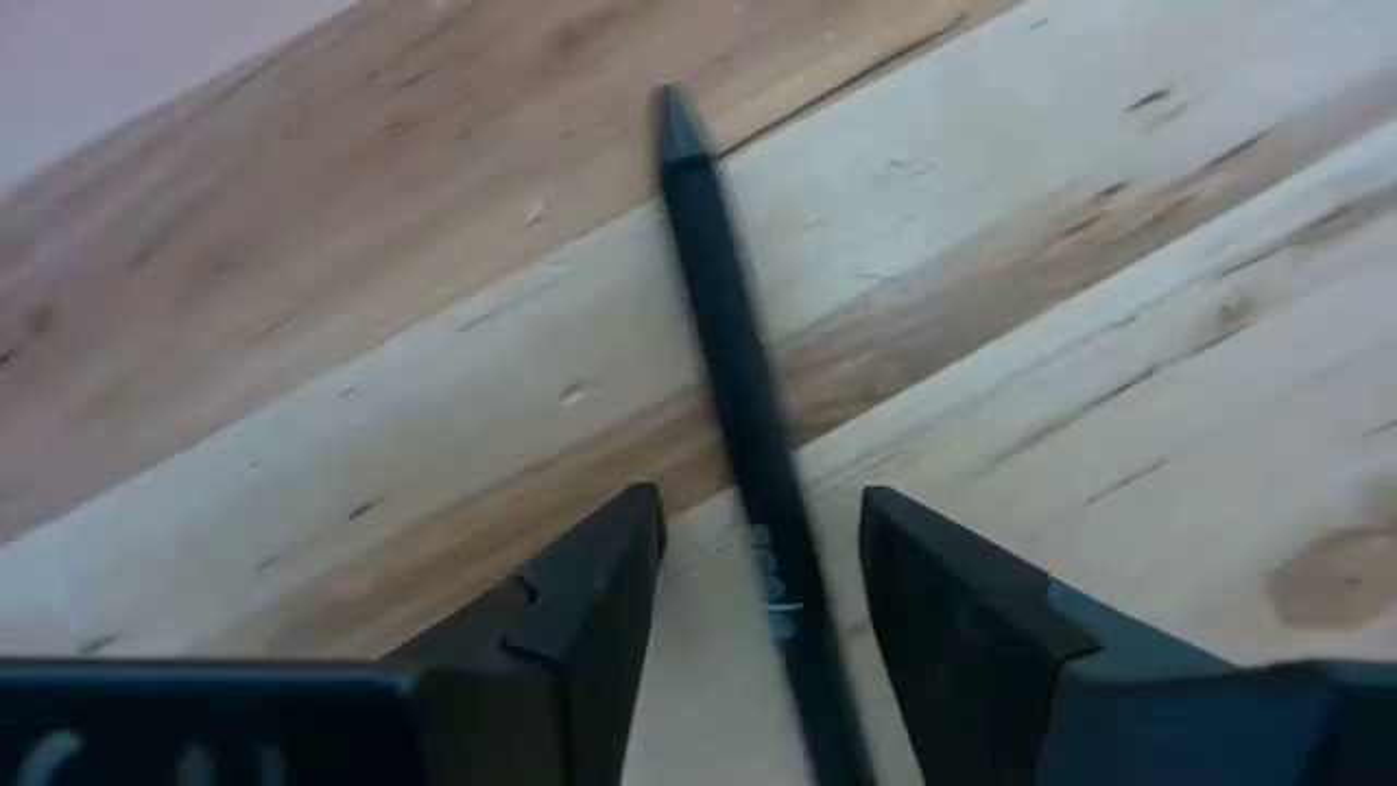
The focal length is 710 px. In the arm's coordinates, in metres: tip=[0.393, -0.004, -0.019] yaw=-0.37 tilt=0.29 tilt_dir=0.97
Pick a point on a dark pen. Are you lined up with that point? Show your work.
Dark pen: pixel (732, 415)
Where the gripper would land: (768, 523)
Error right in the image ≈ -0.006 m
Error up in the image ≈ 0.017 m
Image right, in the arm's axes = (cos(yaw), sin(yaw)) = (cos(-0.37), sin(-0.37)) = (0.932, -0.362)
Image up, in the arm's axes = (-sin(yaw), cos(yaw)) = (0.362, 0.932)
Move = error right × image right + error up × image up = -0.006 × (0.932, -0.362) + 0.017 × (0.362, 0.932) = (0.001, 0.018) m
Goal = tip + move = (0.393, -0.004) + (0.001, 0.018) = (0.394, 0.014) m
Length of the move = √(0.001² + 0.018²) = 0.018 m
Lined up (within 0.02 m)? 0.018 < 0.02, so yes
